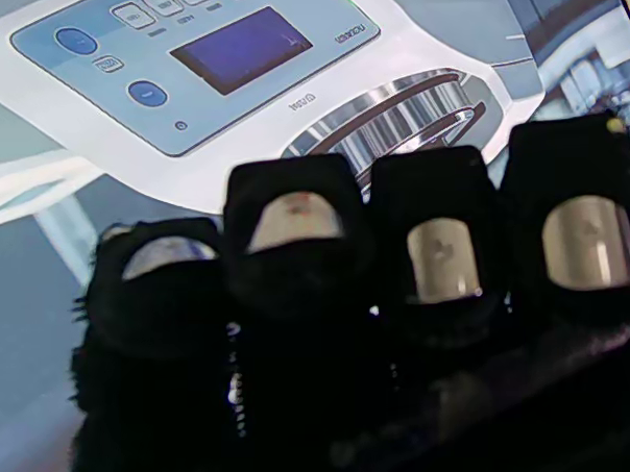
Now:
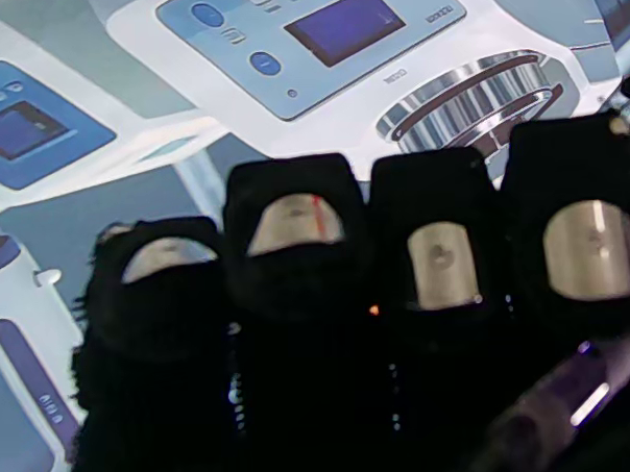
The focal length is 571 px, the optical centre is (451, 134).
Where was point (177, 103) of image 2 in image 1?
[38, 143]
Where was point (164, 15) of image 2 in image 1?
[21, 42]
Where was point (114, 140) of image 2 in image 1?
out of view
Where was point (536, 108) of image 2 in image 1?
[458, 129]
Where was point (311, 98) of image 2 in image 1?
[203, 130]
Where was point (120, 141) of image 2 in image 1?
out of view
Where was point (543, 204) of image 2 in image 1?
on the gripper
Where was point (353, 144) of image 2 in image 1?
hidden
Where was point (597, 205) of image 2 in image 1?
on the gripper
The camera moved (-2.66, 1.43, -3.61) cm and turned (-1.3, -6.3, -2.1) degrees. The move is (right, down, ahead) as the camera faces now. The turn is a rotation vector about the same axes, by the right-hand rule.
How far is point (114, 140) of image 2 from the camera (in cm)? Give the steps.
In image 1: out of view, so can't triangulate
Depth by eye ≈ 48.3 cm
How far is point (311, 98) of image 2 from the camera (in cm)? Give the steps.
In image 1: (203, 130)
Lens distortion: small
With the camera's turn undone = (203, 130) rotated by (1.3, 6.3, 2.1) degrees = (275, 110)
Disparity in x = 275 − 311 = -36 px
Pixels from centre = 275 − 451 = -176 px
Depth = (focal length × move right − pixels from centre × move ahead) / disparity = (571 × (-2.66) − (-176) × (-3.61)) / (-36) = (-1518.86 − 635.36) / (-36) = -2154.22 / (-36) = 59.8 cm
